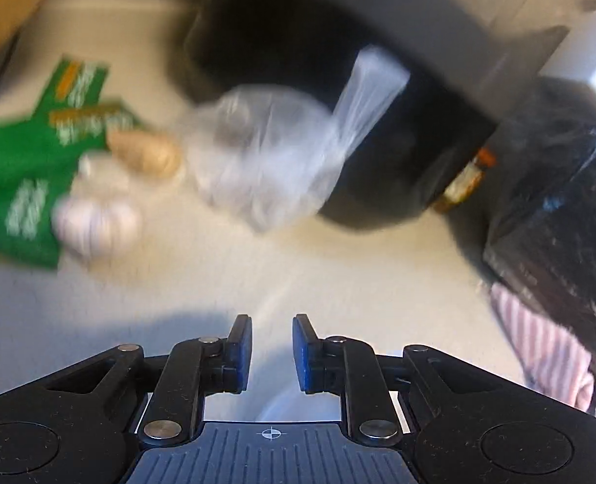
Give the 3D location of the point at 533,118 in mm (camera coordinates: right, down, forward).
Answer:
(336, -170, 413)

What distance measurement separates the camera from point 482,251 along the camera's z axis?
46.1cm

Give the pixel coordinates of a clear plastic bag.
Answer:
[269,157]

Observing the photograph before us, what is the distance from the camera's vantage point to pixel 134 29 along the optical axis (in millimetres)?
354

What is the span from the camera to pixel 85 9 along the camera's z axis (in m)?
0.283

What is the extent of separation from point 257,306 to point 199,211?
81 mm

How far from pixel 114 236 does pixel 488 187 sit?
1.534 feet

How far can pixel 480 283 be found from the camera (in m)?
0.422

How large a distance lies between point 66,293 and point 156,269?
58 millimetres

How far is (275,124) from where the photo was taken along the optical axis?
9.74 inches

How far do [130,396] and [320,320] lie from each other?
184 millimetres

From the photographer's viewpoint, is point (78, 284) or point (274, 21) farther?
point (274, 21)

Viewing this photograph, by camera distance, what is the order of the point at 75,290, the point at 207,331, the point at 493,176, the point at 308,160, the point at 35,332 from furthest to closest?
the point at 493,176 > the point at 308,160 > the point at 207,331 > the point at 75,290 > the point at 35,332

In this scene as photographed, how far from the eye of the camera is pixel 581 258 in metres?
0.336

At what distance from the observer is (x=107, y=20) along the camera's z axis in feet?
1.036

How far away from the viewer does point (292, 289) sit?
0.839 ft

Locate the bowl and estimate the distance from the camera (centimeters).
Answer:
(284, 404), 19.3 centimeters

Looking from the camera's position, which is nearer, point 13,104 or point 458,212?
point 13,104

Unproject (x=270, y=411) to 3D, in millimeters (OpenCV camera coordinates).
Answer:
(-14, 94, 186)
